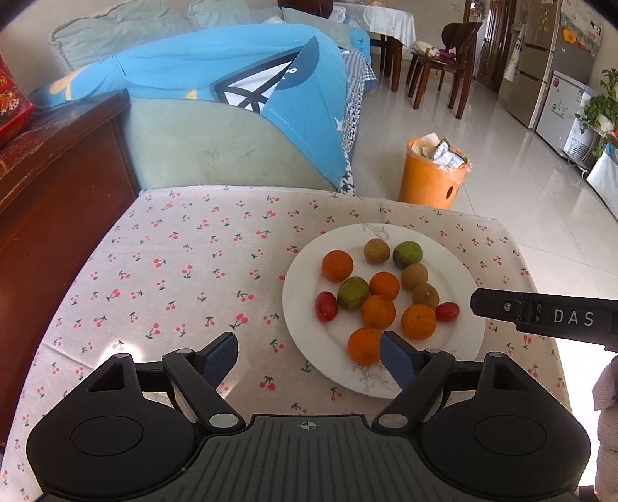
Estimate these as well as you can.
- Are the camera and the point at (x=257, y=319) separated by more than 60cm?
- no
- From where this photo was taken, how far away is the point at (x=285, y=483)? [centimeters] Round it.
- I'd say 4cm.
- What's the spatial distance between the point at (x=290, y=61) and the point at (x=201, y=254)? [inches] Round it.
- It's about 10in.
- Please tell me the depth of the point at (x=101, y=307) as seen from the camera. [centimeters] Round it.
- Around 26cm.
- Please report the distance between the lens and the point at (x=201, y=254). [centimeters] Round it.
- The camera is 32cm from the point at (x=201, y=254).
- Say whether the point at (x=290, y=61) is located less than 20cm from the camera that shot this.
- no
